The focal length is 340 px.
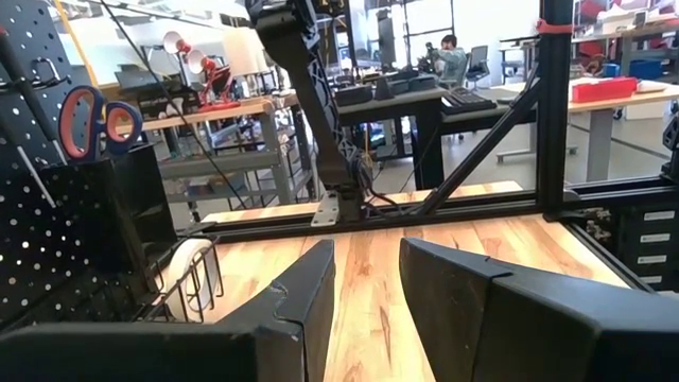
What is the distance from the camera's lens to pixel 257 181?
8.164 ft

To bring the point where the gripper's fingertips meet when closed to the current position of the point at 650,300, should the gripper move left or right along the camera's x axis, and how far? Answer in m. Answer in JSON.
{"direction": "right", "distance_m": 0.032}

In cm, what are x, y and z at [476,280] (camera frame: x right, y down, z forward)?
(2.6, 1.7, 6.6)

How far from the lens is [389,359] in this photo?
371 mm

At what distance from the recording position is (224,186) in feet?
8.168

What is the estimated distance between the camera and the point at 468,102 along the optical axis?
43.65 inches

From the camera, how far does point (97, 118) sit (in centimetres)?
35.9

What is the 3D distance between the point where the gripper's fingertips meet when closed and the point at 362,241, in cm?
52.3

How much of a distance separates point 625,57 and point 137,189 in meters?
4.413

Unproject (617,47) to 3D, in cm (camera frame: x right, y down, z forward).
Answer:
(287.9, -153.6, 355.3)

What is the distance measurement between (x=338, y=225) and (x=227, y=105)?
5.492 feet

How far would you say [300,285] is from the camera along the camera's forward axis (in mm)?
71

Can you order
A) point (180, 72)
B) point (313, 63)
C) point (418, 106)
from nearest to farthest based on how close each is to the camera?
point (313, 63) → point (418, 106) → point (180, 72)

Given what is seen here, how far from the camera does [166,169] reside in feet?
7.322

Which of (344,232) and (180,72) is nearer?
(344,232)

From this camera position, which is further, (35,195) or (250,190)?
(250,190)

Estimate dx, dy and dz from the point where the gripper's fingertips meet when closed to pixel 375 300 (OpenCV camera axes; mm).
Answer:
(34, 126, 358)

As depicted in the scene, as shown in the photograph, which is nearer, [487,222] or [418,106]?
[487,222]

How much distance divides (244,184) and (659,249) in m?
2.350

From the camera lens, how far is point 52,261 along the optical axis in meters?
0.370

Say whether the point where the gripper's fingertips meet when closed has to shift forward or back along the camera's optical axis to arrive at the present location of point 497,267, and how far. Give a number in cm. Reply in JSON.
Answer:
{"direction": "back", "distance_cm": 4.2}

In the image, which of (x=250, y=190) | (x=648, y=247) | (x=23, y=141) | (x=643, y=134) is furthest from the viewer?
(x=643, y=134)

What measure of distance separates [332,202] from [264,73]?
66.82 inches

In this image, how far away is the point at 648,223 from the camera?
1.934ft

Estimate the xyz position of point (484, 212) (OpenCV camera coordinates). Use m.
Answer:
(0.262, 0.034, 0.632)

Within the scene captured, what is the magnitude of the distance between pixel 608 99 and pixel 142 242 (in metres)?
2.342

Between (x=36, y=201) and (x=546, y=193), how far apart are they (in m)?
0.727
